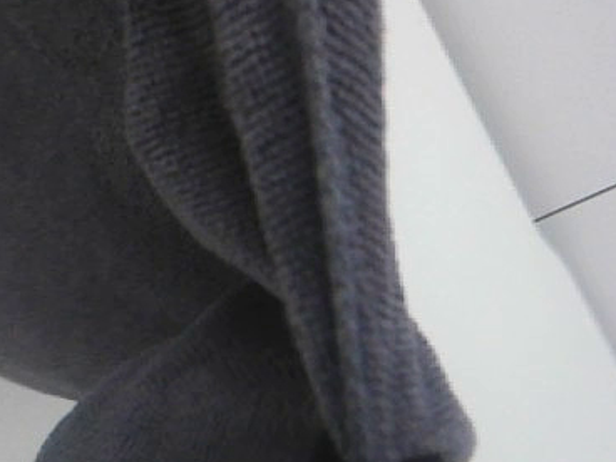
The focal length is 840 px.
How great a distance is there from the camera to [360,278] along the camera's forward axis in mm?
95

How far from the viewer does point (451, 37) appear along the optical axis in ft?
2.65

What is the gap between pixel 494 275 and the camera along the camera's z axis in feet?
2.30

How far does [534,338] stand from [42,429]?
1.559 feet

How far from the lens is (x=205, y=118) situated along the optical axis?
4.25 inches

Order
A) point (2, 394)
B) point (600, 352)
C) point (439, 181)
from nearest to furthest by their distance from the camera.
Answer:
point (2, 394) → point (439, 181) → point (600, 352)

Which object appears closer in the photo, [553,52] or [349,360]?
[349,360]

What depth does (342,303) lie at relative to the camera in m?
0.09

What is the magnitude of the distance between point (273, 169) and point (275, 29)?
15mm

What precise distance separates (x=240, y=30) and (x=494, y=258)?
0.65m

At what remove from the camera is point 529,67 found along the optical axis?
2.545ft

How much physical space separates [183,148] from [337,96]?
25mm

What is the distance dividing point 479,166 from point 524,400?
223mm

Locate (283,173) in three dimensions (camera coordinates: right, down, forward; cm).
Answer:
(-0.3, -0.6, 9.5)

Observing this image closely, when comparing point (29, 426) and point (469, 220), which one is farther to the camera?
point (469, 220)

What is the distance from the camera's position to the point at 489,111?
31.92 inches

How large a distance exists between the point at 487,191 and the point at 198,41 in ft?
2.21

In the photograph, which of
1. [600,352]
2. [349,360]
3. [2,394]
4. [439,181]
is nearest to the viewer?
[349,360]

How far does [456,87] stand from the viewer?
2.589 feet

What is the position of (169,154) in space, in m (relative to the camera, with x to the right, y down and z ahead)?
(-0.017, -0.010, 0.109)

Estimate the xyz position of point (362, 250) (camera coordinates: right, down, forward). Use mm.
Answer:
(6, 2, 95)

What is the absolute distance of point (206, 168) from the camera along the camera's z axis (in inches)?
4.27
